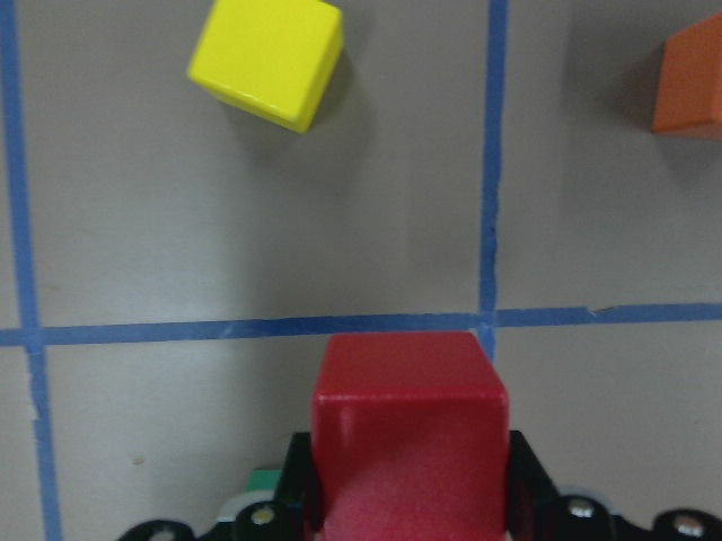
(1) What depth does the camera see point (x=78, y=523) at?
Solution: ~29.3cm
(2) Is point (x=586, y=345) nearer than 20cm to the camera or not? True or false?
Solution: false
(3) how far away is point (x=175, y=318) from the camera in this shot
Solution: ~27.8cm
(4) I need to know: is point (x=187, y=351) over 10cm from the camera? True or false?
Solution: true
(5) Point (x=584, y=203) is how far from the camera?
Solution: ~27.6cm
